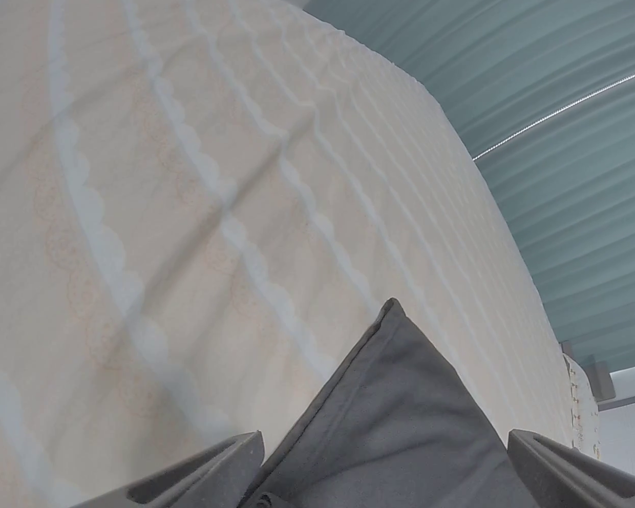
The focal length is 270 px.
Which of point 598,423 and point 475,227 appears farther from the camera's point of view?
point 598,423

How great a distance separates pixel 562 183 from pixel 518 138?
1.122ft

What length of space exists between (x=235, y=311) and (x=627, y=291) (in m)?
1.945

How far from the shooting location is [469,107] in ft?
4.188

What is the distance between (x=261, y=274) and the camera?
0.173m

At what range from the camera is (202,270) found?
15.1 cm

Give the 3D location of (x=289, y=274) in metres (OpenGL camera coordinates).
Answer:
(-0.019, -0.014, -0.187)

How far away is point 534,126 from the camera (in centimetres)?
107.4

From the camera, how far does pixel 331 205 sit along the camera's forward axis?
250mm

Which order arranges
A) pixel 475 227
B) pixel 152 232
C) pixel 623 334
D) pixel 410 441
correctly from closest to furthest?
pixel 152 232, pixel 410 441, pixel 475 227, pixel 623 334

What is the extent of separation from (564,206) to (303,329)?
162.6cm

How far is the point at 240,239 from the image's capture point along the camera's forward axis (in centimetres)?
17.5

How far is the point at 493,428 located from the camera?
0.790ft

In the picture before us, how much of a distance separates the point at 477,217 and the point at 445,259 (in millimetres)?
367

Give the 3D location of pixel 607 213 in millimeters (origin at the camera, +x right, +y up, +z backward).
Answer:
(1495, 315, -904)

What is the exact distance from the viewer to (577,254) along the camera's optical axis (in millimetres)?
1059

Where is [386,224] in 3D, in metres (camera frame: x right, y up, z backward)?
(0.077, 0.035, -0.299)

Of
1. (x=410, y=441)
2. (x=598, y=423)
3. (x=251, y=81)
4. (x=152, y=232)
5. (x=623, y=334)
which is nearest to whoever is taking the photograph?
(x=152, y=232)

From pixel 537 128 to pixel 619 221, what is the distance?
0.683 m

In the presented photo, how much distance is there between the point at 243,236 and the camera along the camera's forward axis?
0.177 metres

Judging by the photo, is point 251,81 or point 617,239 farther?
point 617,239

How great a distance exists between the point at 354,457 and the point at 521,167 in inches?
63.63

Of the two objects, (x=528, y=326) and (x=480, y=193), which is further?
(x=480, y=193)
